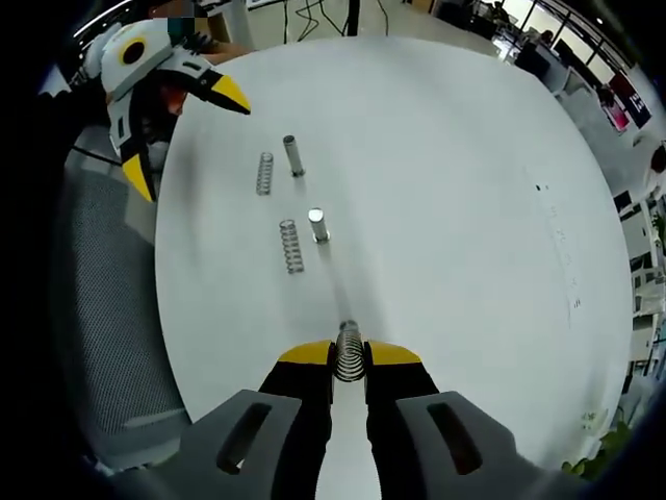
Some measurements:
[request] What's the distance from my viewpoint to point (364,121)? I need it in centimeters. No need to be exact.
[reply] It's roughly 26 centimeters from the lens.
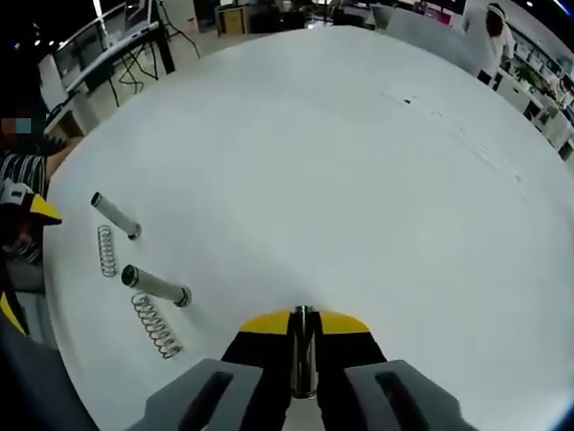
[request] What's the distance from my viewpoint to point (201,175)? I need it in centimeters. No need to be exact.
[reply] It's roughly 19 centimeters from the lens.
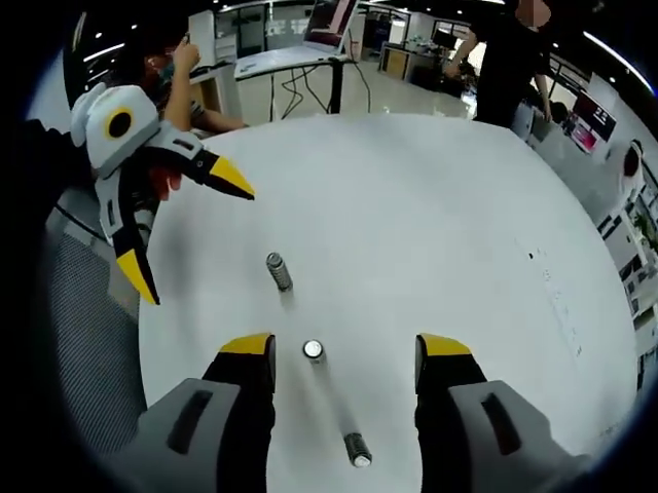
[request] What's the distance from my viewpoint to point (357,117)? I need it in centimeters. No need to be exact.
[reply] It's roughly 47 centimeters from the lens.
